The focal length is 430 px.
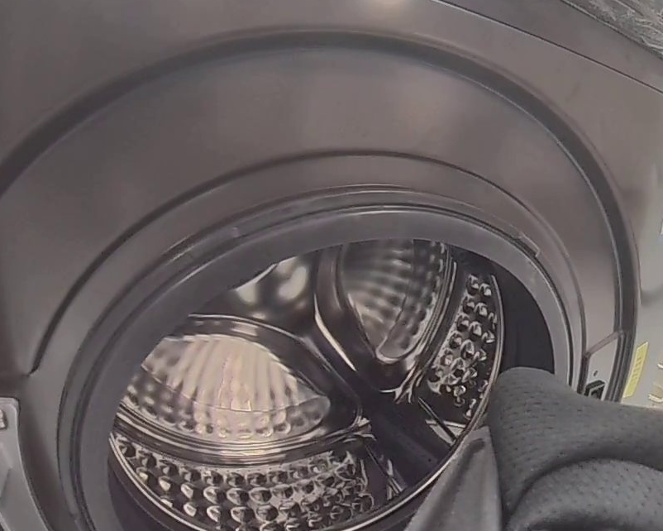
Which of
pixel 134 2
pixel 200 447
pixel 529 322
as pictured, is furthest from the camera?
pixel 200 447

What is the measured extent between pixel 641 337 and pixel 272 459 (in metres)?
0.470

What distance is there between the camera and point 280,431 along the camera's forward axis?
57.5cm

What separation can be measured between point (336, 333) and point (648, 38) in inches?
18.60

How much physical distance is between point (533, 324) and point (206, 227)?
0.220 meters

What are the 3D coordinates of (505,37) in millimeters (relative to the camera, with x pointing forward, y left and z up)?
(178, -78, 111)

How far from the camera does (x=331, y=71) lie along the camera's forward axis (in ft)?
0.564

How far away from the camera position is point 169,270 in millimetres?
181

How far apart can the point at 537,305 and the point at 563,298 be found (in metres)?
0.023

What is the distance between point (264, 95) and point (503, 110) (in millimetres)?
118

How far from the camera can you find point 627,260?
0.266 meters

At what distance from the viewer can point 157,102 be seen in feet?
0.521

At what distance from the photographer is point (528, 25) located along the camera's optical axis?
17.7 centimetres

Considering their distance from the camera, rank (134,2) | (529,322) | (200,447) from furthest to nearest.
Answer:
(200,447) > (529,322) > (134,2)

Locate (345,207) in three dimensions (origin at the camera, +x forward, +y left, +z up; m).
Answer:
(0.193, -0.006, 0.025)

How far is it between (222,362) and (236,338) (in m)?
0.034

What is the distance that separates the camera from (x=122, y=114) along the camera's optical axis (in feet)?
0.515

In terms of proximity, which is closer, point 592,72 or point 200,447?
point 592,72

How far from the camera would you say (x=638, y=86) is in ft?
0.696

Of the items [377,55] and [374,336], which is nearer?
[377,55]

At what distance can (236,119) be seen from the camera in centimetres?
17.1

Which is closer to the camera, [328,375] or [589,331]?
[589,331]

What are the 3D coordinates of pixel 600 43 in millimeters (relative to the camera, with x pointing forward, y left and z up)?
(191, -146, 129)
